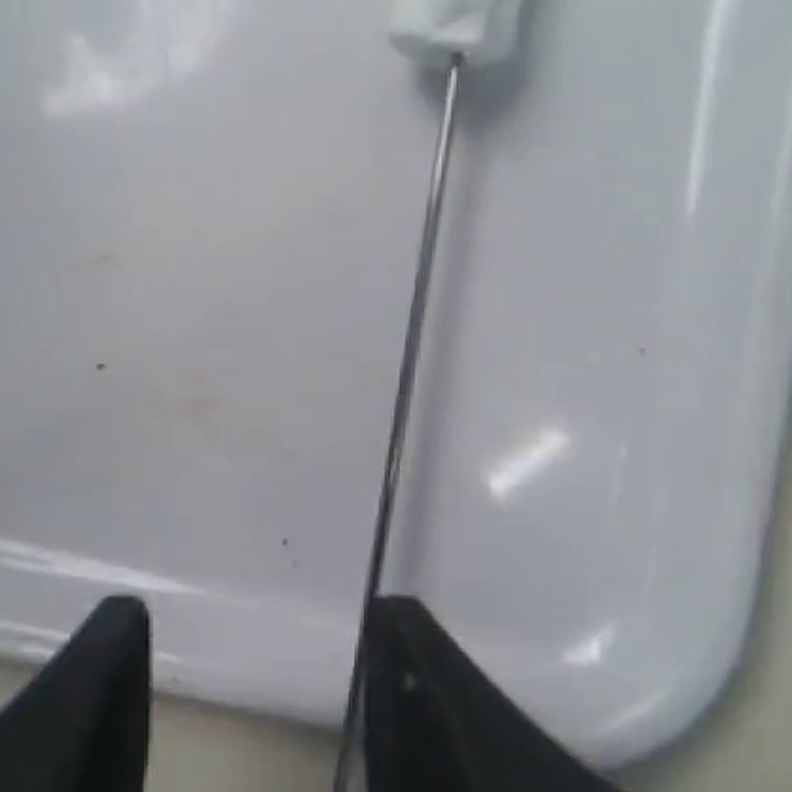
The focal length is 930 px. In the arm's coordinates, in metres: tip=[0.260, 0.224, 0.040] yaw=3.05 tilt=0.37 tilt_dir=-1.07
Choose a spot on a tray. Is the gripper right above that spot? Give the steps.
Tray: at (42, 311)
Spot straight below the gripper: (314, 580)
Error right in the picture ≈ -0.055 m
Error up in the picture ≈ 0.048 m
Picture right, in the arm's axes = (cos(yaw), sin(yaw)) = (cos(3.05), sin(3.05)) = (-0.996, 0.091)
Picture up, in the arm's axes = (-sin(yaw), cos(yaw)) = (-0.091, -0.996)
Move = error right × picture right + error up × picture up = -0.055 × (-0.996, 0.091) + 0.048 × (-0.091, -0.996) = (0.050, -0.053) m
Target = tip + move = (0.260, 0.224) + (0.050, -0.053) = (0.310, 0.171) m
Length of the move = √(0.050² + (-0.053)²) = 0.073 m
Lined up (within 0.02 m)? 0.073 ≥ 0.02, so no
